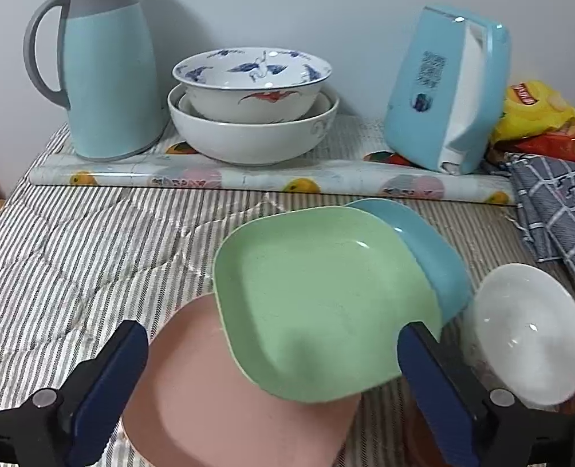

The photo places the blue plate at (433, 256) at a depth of 0.310 m.
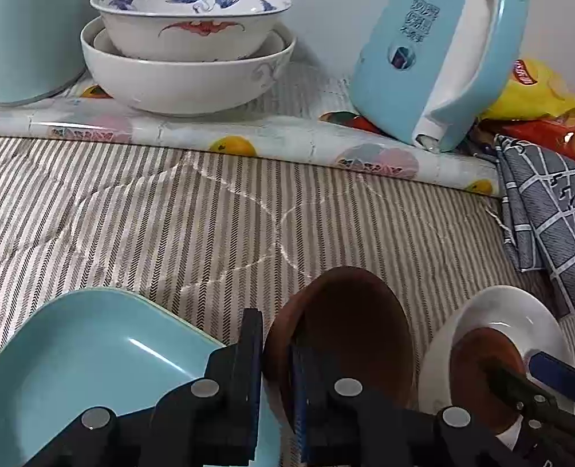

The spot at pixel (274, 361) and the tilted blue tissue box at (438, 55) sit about 0.290 m from each other.
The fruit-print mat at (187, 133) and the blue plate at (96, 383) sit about 0.194 m from each other.
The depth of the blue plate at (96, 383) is 0.154 m.
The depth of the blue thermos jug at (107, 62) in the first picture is 0.314 m.
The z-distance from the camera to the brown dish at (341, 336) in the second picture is 0.137 m.
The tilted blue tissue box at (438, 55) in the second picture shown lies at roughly 0.264 m from the camera.
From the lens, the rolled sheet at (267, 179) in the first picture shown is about 0.361 m away.
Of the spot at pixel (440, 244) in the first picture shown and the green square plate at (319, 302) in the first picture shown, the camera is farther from the spot at pixel (440, 244) in the first picture shown.
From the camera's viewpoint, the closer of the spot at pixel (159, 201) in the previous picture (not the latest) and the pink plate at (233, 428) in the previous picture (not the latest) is the pink plate at (233, 428) in the previous picture (not the latest).
